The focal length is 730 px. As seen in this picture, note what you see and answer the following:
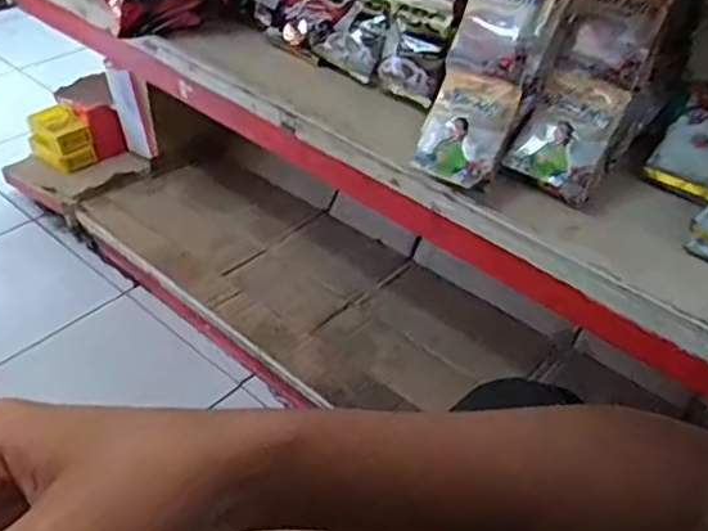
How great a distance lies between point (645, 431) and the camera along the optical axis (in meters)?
0.36

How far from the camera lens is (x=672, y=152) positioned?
27.85 inches

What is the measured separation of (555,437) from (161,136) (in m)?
1.27

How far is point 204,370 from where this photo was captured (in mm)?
1207

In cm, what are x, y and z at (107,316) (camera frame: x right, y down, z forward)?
(-43.2, 9.0, 130.6)

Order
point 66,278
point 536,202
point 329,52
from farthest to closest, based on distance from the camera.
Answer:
point 66,278 → point 329,52 → point 536,202

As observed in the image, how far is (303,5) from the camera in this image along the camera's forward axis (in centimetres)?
91.3

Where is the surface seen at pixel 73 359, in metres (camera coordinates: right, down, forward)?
(-0.476, 0.160, 1.270)

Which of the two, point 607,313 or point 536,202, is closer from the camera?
point 607,313

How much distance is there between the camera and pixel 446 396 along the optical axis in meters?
1.09

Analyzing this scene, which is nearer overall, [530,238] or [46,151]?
[530,238]

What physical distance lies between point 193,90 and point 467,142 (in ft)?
1.30

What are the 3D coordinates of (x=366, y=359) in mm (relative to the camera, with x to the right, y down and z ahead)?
(20, 144, 1123)

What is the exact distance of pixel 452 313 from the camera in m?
1.20

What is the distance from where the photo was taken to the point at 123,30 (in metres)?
0.92

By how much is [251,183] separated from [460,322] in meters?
0.54

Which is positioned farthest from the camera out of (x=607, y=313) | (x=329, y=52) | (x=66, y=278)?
(x=66, y=278)

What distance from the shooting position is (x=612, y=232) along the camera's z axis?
0.67 metres

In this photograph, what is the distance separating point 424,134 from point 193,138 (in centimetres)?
84.8

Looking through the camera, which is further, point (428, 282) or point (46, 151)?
point (46, 151)

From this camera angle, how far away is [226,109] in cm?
87.9

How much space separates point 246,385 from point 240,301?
136 millimetres

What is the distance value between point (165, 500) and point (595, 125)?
0.55m
